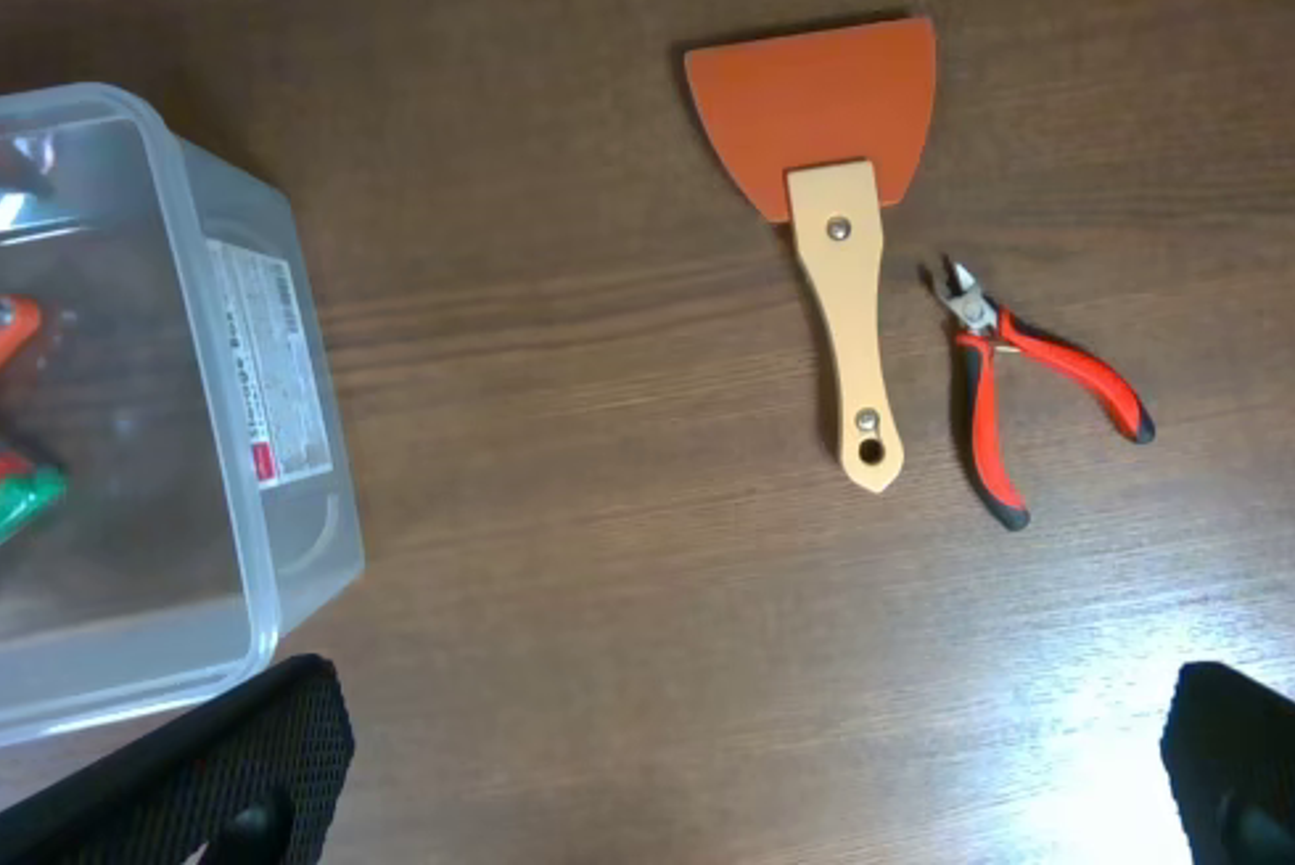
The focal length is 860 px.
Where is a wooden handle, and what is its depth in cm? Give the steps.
Location: (836, 194)
Opposite edges: (830, 168), (870, 490)
Span in the image = √((870 − 830)² + (490 − 168)²) = 324 px
Actual span ≈ 12.8 cm
Depth = focal length × actual span / span in the image = 860 × 12.8 / 324 = 34.0 cm
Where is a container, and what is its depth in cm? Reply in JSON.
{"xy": [125, 612], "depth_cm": 35.2}
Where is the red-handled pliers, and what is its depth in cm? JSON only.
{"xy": [995, 331], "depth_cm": 34.9}
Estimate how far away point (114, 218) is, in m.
0.347
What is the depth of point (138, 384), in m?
0.350
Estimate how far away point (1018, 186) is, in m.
0.355
